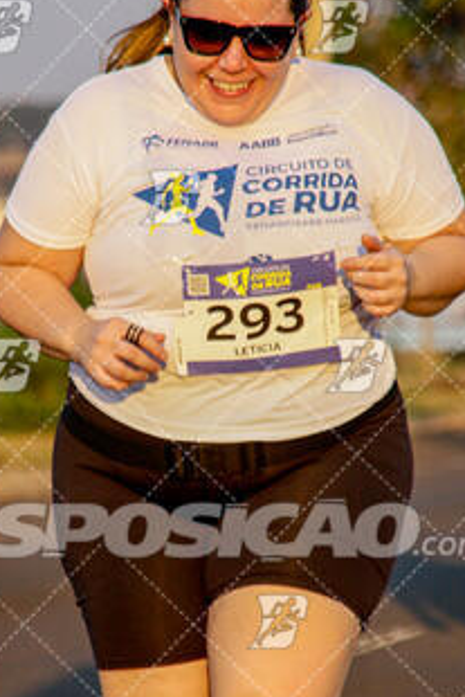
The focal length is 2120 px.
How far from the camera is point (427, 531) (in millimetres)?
10977

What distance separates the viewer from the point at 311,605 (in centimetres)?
387

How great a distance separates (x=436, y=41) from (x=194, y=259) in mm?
21829

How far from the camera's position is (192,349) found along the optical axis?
390cm

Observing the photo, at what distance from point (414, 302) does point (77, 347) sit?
625 millimetres

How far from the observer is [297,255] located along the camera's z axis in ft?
12.8

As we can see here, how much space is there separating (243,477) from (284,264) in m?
0.40

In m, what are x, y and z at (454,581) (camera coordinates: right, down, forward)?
(1.00, 1.05, 9.60)

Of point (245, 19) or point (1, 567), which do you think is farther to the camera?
point (1, 567)

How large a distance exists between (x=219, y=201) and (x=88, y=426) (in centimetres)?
52

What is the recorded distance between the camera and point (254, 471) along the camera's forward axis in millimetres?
3907

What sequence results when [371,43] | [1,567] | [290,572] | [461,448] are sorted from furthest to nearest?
[371,43] > [461,448] > [1,567] > [290,572]

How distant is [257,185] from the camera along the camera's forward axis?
3888mm

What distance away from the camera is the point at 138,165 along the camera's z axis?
3943 mm

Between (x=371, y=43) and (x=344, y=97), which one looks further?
(x=371, y=43)

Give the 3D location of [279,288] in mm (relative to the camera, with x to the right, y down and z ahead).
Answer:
(86, -109, 3890)

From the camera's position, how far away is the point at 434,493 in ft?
42.1

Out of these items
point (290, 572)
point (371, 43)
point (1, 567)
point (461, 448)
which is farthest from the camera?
point (371, 43)

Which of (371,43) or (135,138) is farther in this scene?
(371,43)

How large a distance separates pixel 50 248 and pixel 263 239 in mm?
431

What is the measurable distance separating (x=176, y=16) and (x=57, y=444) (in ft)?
2.80

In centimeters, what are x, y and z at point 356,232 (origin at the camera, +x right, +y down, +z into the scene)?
(23, -21, 393)

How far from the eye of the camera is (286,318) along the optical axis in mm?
3891
